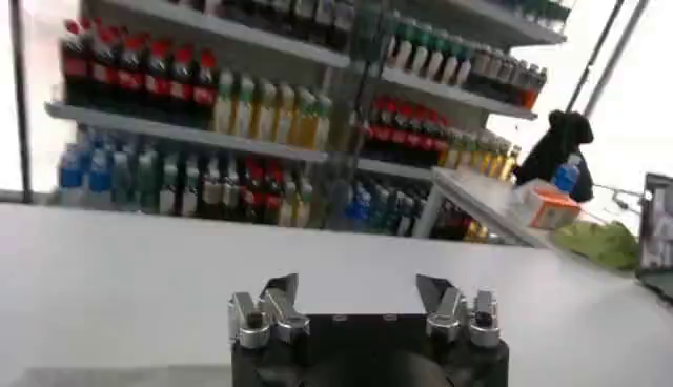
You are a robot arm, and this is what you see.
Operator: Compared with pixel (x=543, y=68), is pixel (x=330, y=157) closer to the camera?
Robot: Yes.
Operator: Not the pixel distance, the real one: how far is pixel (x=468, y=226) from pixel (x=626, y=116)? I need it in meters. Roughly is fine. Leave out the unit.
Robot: 2.2
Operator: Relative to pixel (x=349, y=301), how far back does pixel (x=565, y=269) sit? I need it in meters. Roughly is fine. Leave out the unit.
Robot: 0.3
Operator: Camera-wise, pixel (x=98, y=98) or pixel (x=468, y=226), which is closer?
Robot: pixel (x=98, y=98)
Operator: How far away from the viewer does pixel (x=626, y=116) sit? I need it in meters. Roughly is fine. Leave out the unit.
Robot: 2.9
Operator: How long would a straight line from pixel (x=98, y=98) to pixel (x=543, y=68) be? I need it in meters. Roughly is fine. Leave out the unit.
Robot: 1.8
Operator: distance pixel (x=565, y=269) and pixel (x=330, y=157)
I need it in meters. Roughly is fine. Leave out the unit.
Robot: 0.9
